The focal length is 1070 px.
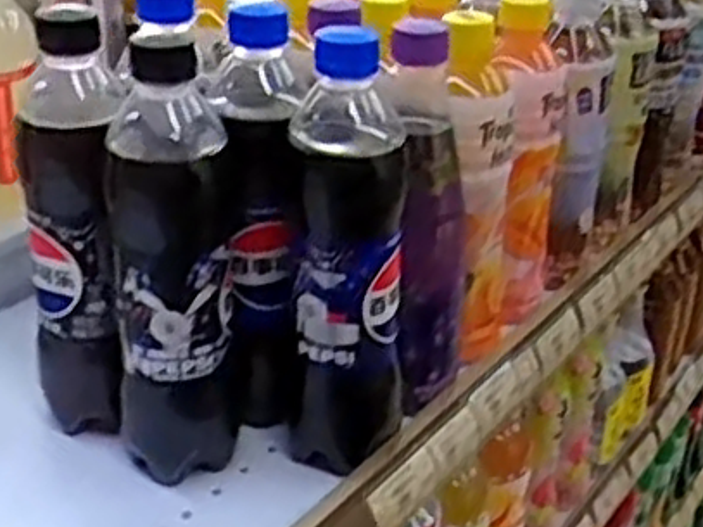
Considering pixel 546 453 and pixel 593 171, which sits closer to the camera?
pixel 593 171

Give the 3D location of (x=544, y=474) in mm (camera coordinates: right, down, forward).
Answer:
(164, 179, 906)

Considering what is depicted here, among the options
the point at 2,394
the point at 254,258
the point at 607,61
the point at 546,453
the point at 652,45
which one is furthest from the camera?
the point at 546,453

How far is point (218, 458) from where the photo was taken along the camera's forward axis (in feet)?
1.922

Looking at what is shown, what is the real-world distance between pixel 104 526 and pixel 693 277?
2.725 ft

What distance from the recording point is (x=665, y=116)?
2.856ft

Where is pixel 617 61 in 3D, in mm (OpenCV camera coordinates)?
(187, -142, 744)

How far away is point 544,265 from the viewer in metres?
0.752

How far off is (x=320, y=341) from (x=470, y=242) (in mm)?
141

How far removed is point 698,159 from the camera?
100.2 centimetres

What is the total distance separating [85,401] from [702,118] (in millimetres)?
641

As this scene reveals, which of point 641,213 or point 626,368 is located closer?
point 641,213

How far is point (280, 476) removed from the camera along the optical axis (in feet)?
1.920

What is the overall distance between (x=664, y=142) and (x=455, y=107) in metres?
0.373

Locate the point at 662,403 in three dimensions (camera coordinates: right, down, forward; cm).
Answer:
(34.5, 15.5, 117.6)

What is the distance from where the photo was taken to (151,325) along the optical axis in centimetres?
52.3

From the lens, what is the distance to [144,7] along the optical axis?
0.563m

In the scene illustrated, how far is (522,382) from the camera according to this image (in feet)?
2.313

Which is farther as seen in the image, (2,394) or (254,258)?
(2,394)

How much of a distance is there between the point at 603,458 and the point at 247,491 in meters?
0.565

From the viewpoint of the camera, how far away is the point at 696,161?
39.48 inches

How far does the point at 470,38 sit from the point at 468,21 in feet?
0.045

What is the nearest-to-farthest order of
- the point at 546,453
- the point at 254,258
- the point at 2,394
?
the point at 254,258 → the point at 2,394 → the point at 546,453
